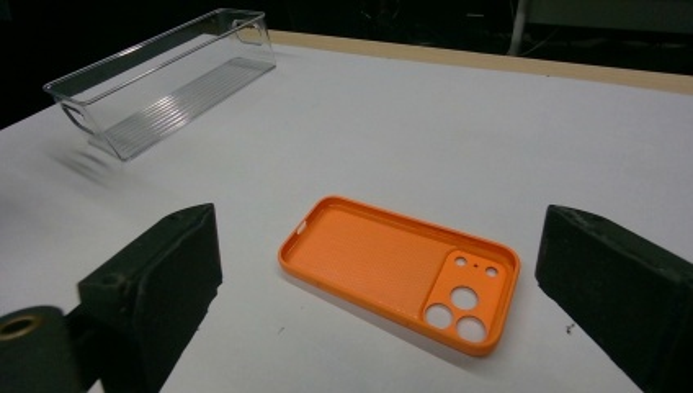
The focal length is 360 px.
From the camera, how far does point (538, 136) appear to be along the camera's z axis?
325mm

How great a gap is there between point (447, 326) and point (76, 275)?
0.916ft

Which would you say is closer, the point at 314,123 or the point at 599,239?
the point at 599,239

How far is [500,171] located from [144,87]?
374 mm

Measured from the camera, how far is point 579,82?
380 millimetres

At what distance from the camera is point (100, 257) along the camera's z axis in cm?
28.5

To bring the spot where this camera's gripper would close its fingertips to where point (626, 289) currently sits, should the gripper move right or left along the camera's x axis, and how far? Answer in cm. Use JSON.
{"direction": "right", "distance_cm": 4.4}

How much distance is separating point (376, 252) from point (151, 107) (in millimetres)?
317

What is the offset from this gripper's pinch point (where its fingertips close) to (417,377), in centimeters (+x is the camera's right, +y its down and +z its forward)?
(3.0, 9.2, 8.0)

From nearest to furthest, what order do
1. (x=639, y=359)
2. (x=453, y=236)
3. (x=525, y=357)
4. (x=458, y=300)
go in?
(x=639, y=359), (x=525, y=357), (x=458, y=300), (x=453, y=236)

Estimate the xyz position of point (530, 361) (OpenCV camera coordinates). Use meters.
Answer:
(0.100, 0.089, 0.191)

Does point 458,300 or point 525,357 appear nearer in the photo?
point 525,357

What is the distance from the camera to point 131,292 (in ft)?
0.182

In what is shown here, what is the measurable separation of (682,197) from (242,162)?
363 mm

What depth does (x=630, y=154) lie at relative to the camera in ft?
0.963

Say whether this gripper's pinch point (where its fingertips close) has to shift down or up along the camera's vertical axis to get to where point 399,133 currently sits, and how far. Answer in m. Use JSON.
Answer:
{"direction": "up", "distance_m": 0.069}

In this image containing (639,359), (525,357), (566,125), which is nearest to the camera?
(639,359)

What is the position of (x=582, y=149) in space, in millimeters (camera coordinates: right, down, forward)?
(205, -40, 305)

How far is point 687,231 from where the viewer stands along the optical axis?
23.5cm

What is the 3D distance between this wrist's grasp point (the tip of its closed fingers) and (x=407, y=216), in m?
0.153

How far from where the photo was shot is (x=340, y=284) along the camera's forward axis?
0.782 ft

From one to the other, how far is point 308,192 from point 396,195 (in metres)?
0.077

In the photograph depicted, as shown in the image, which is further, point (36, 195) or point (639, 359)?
point (36, 195)

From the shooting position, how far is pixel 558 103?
0.358 m

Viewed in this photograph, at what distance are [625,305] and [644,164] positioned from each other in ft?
0.950

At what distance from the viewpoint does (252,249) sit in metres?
0.272

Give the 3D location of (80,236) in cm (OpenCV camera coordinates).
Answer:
(-23.1, 3.6, 30.7)
